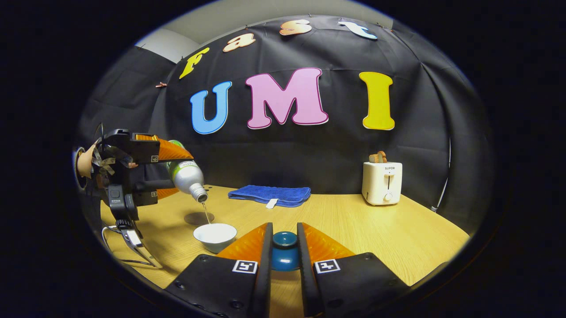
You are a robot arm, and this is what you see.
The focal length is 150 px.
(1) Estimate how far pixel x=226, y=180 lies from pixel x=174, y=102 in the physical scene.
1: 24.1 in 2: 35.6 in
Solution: 2
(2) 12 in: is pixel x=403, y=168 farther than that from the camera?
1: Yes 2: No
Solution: 1
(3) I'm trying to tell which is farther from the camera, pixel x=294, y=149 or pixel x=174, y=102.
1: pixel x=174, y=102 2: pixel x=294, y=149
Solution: 1
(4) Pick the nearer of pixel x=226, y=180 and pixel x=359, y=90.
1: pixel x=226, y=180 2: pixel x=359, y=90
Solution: 2
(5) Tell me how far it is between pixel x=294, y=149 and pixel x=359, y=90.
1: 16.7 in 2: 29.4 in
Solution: 1
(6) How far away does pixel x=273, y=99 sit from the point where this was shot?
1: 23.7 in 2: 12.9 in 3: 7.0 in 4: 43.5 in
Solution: 1
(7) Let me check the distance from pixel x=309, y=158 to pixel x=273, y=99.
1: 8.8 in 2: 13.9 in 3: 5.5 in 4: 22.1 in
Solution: 2
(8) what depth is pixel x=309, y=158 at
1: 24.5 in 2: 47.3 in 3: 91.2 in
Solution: 1
